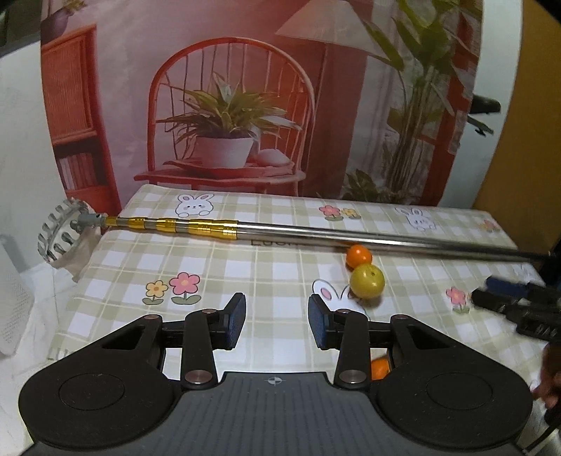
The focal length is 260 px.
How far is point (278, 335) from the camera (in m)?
0.28
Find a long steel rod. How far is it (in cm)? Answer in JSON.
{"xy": [230, 230], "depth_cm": 39.5}
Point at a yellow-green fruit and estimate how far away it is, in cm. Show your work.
Pixel: (367, 282)
Endpoints: (367, 263), (367, 298)
Apparent size = 298 − 263 = 35 px
Real size ≈ 4.5 cm
Distance = focal length × real size / apparent size = 260 × 4.5 / 35 = 33.4 cm
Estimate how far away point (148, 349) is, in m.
0.07
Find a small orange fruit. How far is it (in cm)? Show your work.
Pixel: (359, 255)
Endpoints: (345, 259), (369, 251)
Apparent size = √((369 − 345)² + (259 − 251)²) = 25 px
Real size ≈ 3.8 cm
Distance = focal length × real size / apparent size = 260 × 3.8 / 25 = 39.5 cm
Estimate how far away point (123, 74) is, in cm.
46.0
